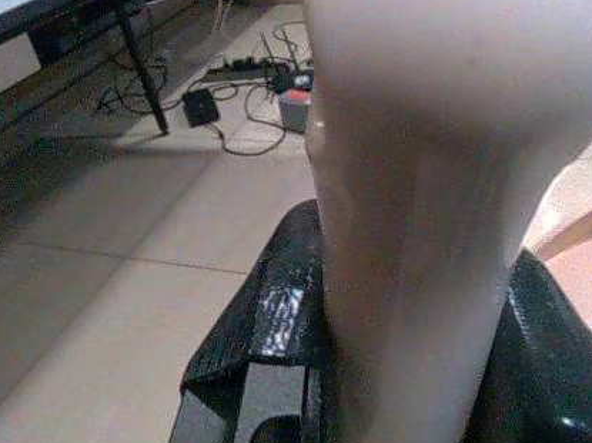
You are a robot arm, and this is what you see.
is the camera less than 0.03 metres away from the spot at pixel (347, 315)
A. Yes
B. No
B. No
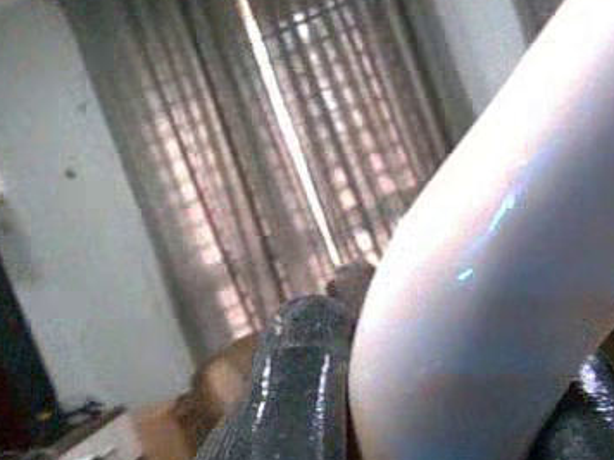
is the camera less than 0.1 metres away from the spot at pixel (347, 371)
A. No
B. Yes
B. Yes
